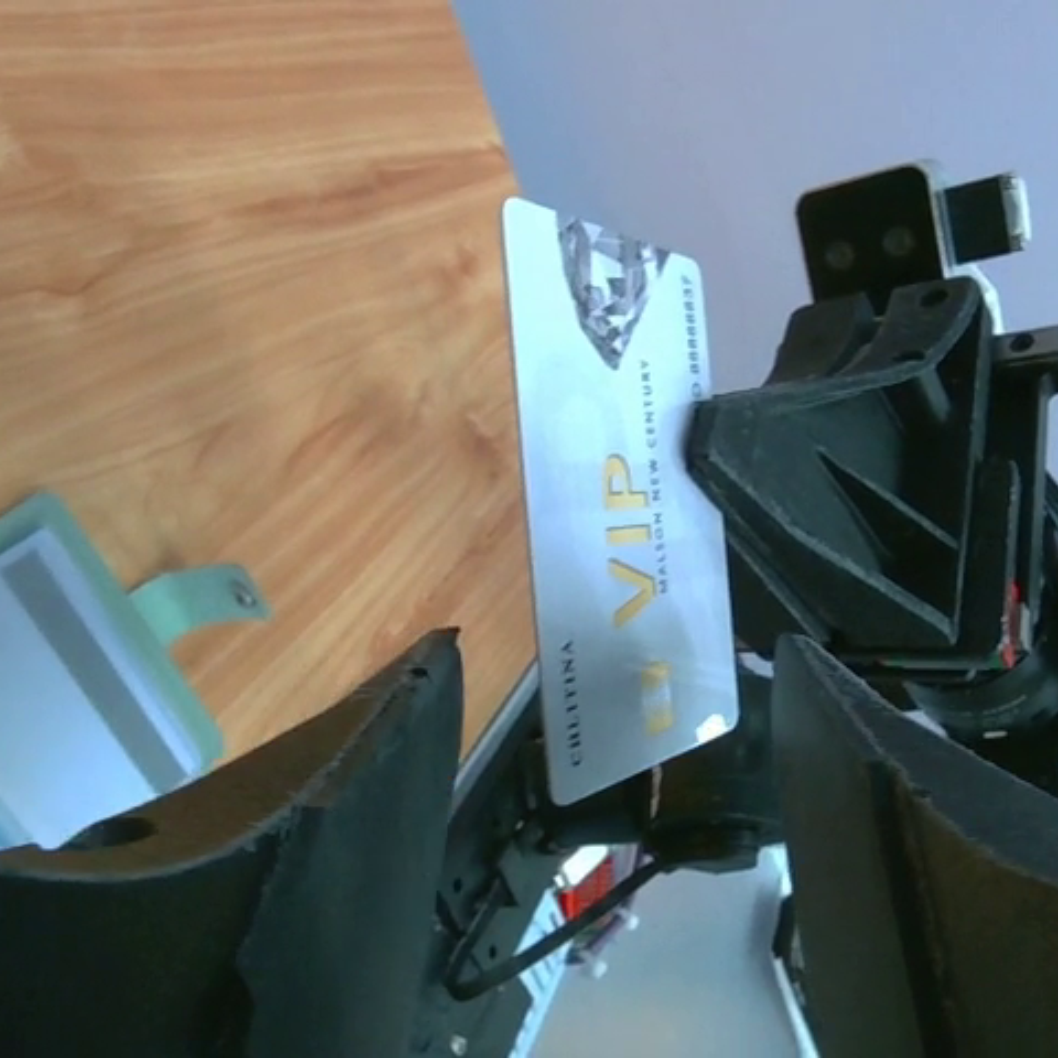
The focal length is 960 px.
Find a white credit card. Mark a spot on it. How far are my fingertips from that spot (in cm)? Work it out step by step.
Where the fingertips would meet: at (614, 650), depth ≈ 14.9 cm
White credit card: at (635, 640), depth ≈ 14.8 cm
Ahead = object depth − fingertip depth = 14.8 − 14.9 = -0.1 cm
Right of the fingertips ≈ 0.3 cm
Down from the fingertips ≈ -0.2 cm
Straight-line distance = √(ahead² + right² + down²) = √((-0.1)² + 0.3² + (-0.2)²) = 0.4 cm
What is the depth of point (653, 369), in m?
0.16
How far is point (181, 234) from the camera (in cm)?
35.2
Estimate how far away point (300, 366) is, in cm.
39.8
